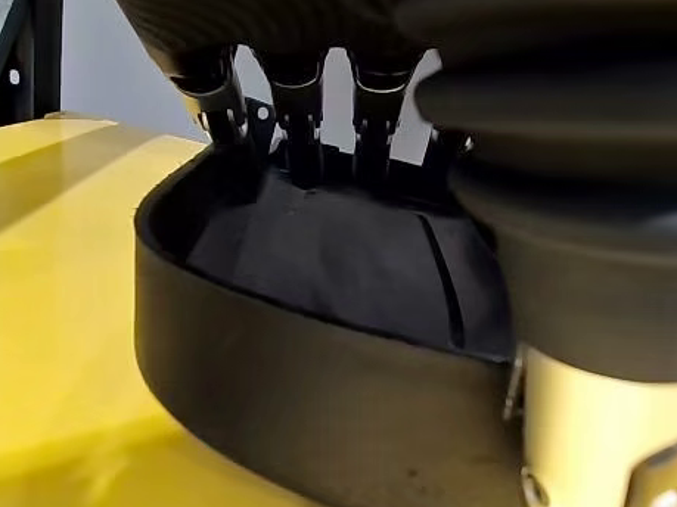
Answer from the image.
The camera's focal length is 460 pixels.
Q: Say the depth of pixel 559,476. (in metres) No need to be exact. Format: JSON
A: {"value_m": 0.07}
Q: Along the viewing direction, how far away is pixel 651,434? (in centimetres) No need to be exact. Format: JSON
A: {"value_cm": 6}
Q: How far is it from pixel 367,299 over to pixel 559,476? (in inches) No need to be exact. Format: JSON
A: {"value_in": 4}
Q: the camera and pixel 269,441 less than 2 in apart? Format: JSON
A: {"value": false}
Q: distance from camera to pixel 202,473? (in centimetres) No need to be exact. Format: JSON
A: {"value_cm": 11}
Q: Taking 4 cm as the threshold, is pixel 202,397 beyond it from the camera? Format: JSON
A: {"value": true}
